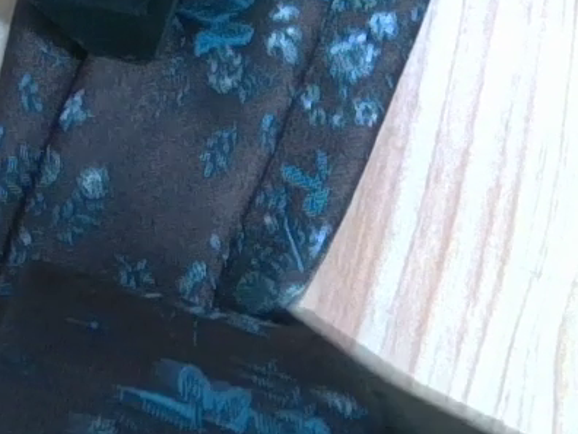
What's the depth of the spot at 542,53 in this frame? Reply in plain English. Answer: Depth: 16.9cm.
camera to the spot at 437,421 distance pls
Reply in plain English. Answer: Somewhere near 10.5cm.
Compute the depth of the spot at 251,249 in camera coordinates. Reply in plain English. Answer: It's 15.2cm away.
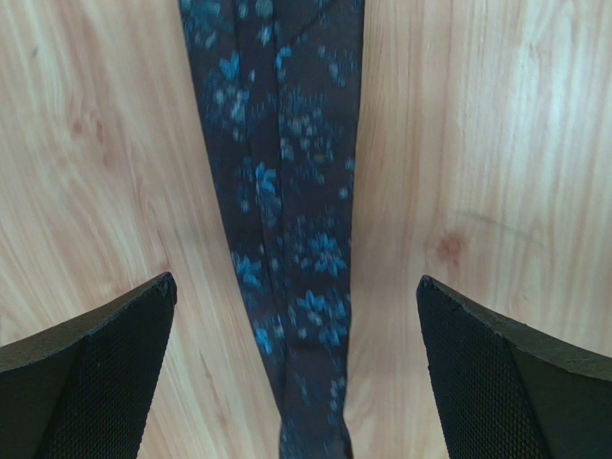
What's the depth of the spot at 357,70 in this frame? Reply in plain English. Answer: Depth: 15.4cm.
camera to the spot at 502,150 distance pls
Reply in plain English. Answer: Somewhere near 16.4cm.
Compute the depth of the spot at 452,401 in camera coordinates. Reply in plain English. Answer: It's 11.4cm away.
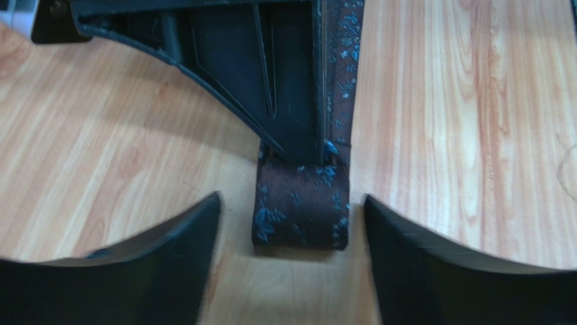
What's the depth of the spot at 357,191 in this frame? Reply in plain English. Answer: Depth: 15.9cm.
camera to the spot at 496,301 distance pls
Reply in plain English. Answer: Somewhere near 5.2cm.
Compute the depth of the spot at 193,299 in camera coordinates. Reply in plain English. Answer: It's 10.9cm away.
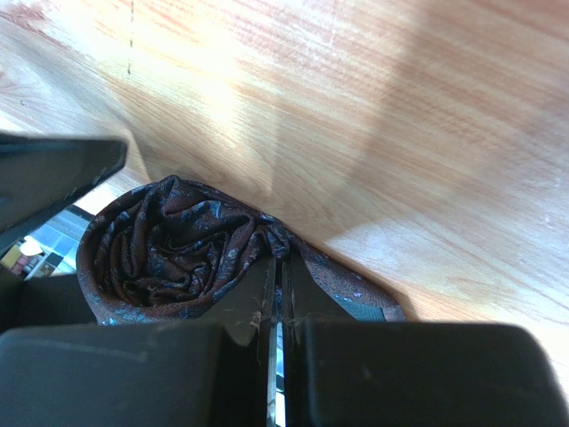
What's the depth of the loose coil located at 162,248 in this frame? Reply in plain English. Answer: Depth: 14.2cm.
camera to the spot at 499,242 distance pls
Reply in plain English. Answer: Somewhere near 8.9cm.
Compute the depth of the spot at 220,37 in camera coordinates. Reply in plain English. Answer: It's 7.5cm away.
